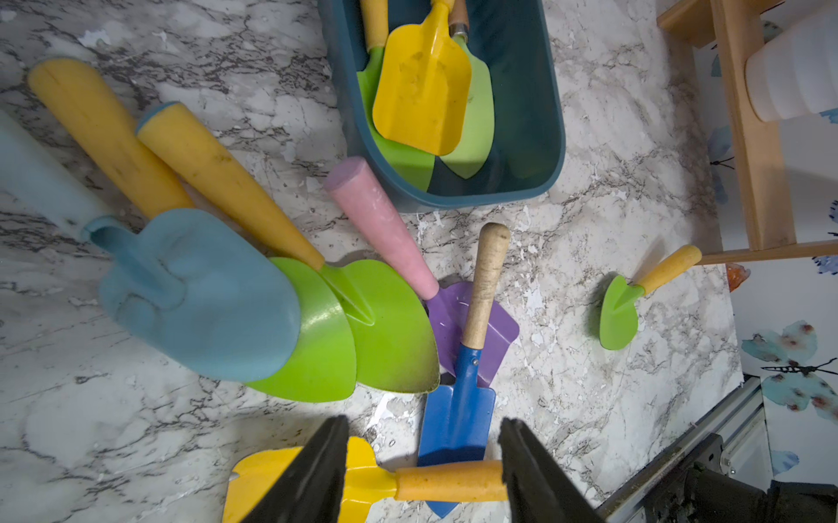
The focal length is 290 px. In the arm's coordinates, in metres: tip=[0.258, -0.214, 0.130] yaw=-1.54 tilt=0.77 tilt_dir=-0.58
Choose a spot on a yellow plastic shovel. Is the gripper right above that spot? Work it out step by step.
Yellow plastic shovel: pixel (426, 69)
Spot straight below the gripper: (340, 372)
Offset right in the image ≈ 0.048 m
Offset up in the image ≈ 0.201 m
Image right, in the arm's axes = (cos(yaw), sin(yaw)) = (cos(-1.54), sin(-1.54)) = (0.031, -1.000)
Image up, in the arm's axes = (-sin(yaw), cos(yaw)) = (1.000, 0.031)
Move = offset right · image right + offset up · image up = 0.048 · (0.031, -1.000) + 0.201 · (1.000, 0.031) = (0.202, -0.042) m
Goal = tip + move = (0.258, -0.214) + (0.202, -0.042) = (0.460, -0.256) m
Distance to move = √(0.202² + (-0.042)²) = 0.206 m
Lined up (within 0.02 m)? 0.206 ≥ 0.02, so no
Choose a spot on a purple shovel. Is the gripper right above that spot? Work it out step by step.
Purple shovel: pixel (353, 186)
Spot straight below the gripper: (340, 372)
Offset right in the image ≈ -0.010 m (measured parallel to the ground, though from here the point appears right of the landing spot)
Offset up in the image ≈ 0.095 m
Image right, in the arm's axes = (cos(yaw), sin(yaw)) = (cos(-1.54), sin(-1.54)) = (0.031, -1.000)
Image up, in the arm's axes = (-sin(yaw), cos(yaw)) = (1.000, 0.031)
Move = offset right · image right + offset up · image up = -0.010 · (0.031, -1.000) + 0.095 · (1.000, 0.031) = (0.095, 0.013) m
Goal = tip + move = (0.258, -0.214) + (0.095, 0.013) = (0.353, -0.201) m
Distance to move = √(0.095² + 0.013²) = 0.096 m
Lined up (within 0.02 m)? 0.096 ≥ 0.02, so no
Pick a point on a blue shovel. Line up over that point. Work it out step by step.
Blue shovel: pixel (193, 291)
Spot straight below the gripper: (340, 372)
Offset right in the image ≈ -0.077 m
Offset up in the image ≈ 0.046 m
Image right, in the arm's axes = (cos(yaw), sin(yaw)) = (cos(-1.54), sin(-1.54)) = (0.031, -1.000)
Image up, in the arm's axes = (-sin(yaw), cos(yaw)) = (1.000, 0.031)
Move = offset right · image right + offset up · image up = -0.077 · (0.031, -1.000) + 0.046 · (1.000, 0.031) = (0.044, 0.078) m
Goal = tip + move = (0.258, -0.214) + (0.044, 0.078) = (0.302, -0.136) m
Distance to move = √(0.044² + 0.078²) = 0.090 m
Lined up already (within 0.02 m)? 0.090 ≥ 0.02, so no
